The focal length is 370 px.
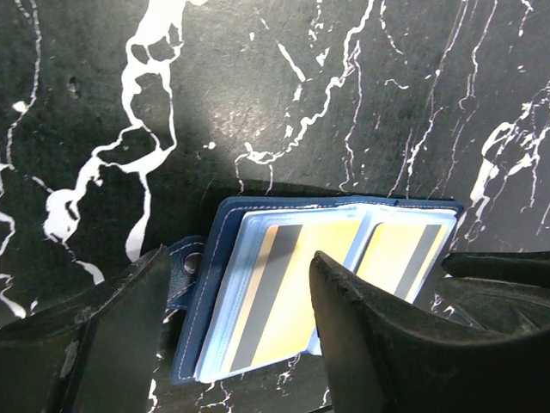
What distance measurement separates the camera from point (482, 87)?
18.6 cm

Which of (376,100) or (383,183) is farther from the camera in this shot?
(383,183)

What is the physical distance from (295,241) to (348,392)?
0.257ft

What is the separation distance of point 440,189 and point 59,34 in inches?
7.53

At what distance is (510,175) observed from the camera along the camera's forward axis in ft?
0.772

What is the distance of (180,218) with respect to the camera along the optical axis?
145mm

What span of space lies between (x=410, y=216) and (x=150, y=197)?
135mm

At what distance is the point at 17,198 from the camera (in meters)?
0.113

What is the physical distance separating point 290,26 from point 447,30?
0.074 metres

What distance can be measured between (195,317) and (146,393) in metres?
0.053

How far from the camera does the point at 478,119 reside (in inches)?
7.73

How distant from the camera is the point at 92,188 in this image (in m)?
0.122

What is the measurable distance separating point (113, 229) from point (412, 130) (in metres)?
0.139

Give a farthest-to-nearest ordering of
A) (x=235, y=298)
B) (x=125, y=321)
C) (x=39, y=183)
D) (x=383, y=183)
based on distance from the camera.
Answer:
(x=383, y=183), (x=235, y=298), (x=39, y=183), (x=125, y=321)

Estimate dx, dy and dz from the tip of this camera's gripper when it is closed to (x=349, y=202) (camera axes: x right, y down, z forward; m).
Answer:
(0.050, -0.021, 0.031)

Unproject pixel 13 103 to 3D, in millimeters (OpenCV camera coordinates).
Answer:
(-75, -30, 100)

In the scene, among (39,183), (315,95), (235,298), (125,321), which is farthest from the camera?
(235,298)

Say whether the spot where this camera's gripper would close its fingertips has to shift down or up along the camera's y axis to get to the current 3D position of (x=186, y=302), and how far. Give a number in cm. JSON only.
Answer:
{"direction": "down", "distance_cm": 2.4}

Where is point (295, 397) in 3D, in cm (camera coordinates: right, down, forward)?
(1.4, 13.0, 25.4)

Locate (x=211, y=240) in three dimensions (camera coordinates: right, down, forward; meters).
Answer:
(-0.026, 0.014, 0.150)

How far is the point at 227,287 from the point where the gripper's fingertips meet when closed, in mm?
20

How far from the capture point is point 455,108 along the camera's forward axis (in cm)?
18.5

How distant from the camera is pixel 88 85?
0.352 ft

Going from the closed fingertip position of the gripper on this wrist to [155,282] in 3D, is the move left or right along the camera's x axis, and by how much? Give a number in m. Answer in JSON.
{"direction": "left", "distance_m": 0.025}

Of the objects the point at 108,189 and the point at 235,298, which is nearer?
the point at 108,189

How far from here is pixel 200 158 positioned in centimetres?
13.6
